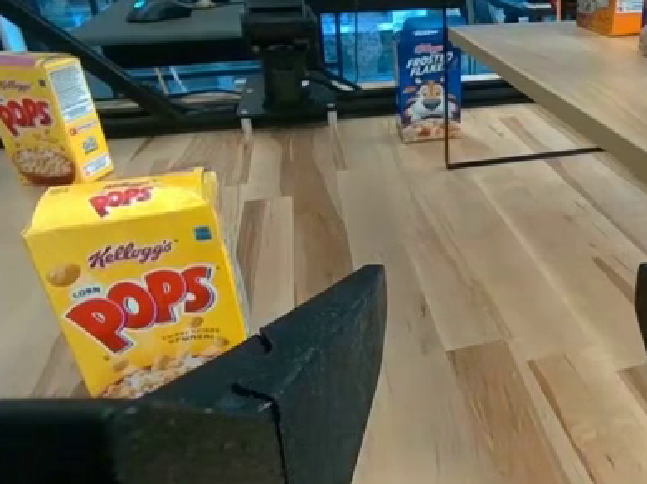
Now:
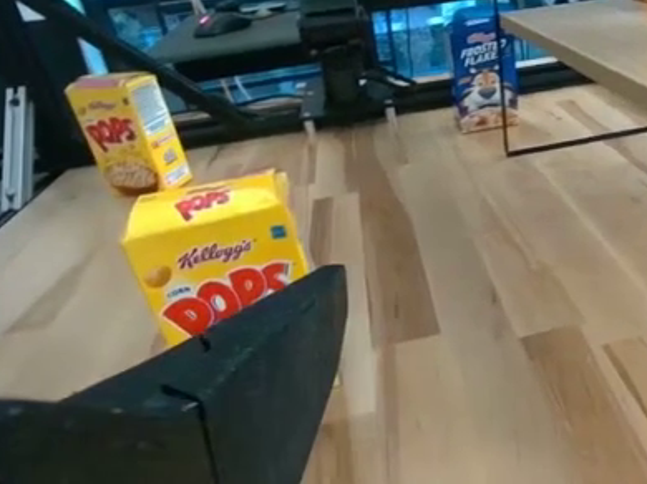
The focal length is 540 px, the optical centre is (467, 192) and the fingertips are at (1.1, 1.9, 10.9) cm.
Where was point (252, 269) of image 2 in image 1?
[171, 271]
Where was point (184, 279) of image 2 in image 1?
[94, 279]
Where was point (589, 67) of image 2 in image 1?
[530, 87]
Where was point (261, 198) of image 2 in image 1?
[186, 197]
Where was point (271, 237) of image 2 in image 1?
[194, 239]
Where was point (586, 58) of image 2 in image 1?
[527, 79]
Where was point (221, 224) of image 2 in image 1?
[139, 222]
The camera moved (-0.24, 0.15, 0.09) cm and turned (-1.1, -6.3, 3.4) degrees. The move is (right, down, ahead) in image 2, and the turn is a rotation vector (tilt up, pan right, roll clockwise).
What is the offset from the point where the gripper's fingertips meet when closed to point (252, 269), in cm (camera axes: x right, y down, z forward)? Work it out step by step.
In image 1: (171, 271)
Lens distortion: small
Without the rotation = (171, 271) rotated by (1.1, 6.3, -3.4) degrees = (249, 271)
Parallax in x = 249 - 252 = -3 px, too small to triangulate
Depth by eye ≈ 25.8 cm
Right of the camera = (x - centre x) × depth / focal length = (252 - 467) × 25.8 / 540 = -10.3 cm
Down from the camera = (y - centre y) × depth / focal length = (269 - 192) × 25.8 / 540 = 3.7 cm
Offset = (right, down, depth) - fingertips = (-10.3, 3.7, 25.8) - (1.1, 1.9, 10.9) = (-11.4, 1.8, 14.9) cm
If I closed now, would that point be between the fingertips? no
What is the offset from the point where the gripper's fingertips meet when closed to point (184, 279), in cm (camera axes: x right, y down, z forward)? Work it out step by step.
In image 1: (94, 279)
Lens distortion: small
Without the rotation = (94, 279) rotated by (1.1, 6.3, -3.4) degrees = (182, 282)
Parallax in y = 282 - 279 = 3 px, too small to triangulate
Depth by eye ≈ 24.9 cm
Right of the camera = (x - centre x) × depth / focal length = (184 - 467) × 24.9 / 540 = -13.0 cm
Down from the camera = (y - centre y) × depth / focal length = (279 - 192) × 24.9 / 540 = 4.0 cm
Offset = (right, down, depth) - fingertips = (-13.0, 4.0, 24.9) - (1.1, 1.9, 10.9) = (-14.1, 2.1, 14.0) cm
If I closed now, would that point be between the fingertips? no
